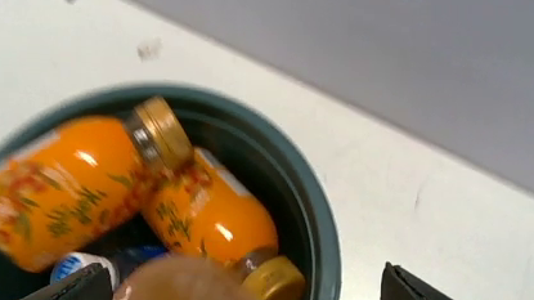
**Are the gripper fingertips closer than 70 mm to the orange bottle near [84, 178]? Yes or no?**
no

